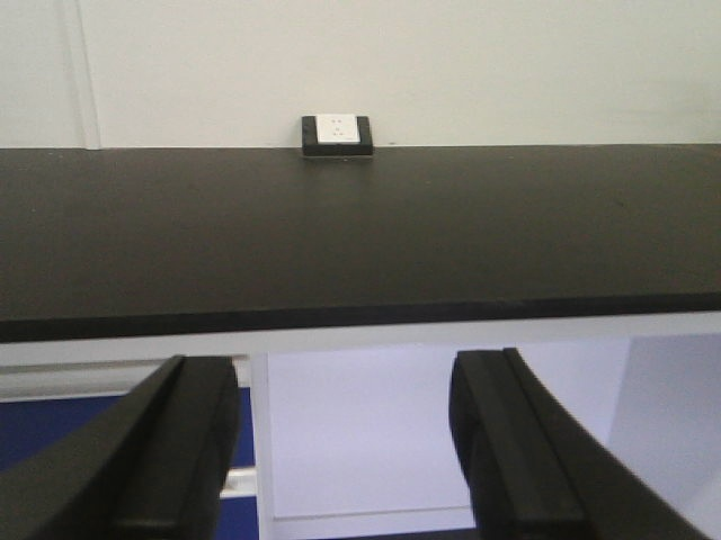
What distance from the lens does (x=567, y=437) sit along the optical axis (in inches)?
3.66

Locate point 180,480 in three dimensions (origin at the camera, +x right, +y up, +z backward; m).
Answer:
(-0.025, -0.036, -0.085)

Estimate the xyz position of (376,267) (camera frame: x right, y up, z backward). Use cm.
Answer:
(3.5, -2.4, -63.0)

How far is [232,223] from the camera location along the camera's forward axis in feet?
2.468

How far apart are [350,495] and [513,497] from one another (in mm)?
1140

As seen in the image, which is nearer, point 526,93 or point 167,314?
point 167,314

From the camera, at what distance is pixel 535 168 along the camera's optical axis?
1.061 m

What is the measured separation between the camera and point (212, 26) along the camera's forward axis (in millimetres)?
1093

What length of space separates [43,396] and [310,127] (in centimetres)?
74.2

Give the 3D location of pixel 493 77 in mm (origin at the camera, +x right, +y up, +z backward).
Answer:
(316, 364, -1194)

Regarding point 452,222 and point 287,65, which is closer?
point 452,222

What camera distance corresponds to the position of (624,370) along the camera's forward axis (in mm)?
1063

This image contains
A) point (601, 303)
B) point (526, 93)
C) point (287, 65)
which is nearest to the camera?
point (601, 303)

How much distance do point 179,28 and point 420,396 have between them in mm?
848

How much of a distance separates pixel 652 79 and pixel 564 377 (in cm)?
69.8

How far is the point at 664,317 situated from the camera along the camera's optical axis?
59.9 cm

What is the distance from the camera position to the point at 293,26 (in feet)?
3.642

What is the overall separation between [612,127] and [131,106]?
105.0cm

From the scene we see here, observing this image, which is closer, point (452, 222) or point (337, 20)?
point (452, 222)

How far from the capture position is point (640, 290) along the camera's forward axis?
0.588 meters

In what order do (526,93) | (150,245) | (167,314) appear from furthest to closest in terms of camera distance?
1. (526,93)
2. (150,245)
3. (167,314)

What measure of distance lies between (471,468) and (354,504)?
3.717 ft

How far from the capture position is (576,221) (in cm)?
78.1
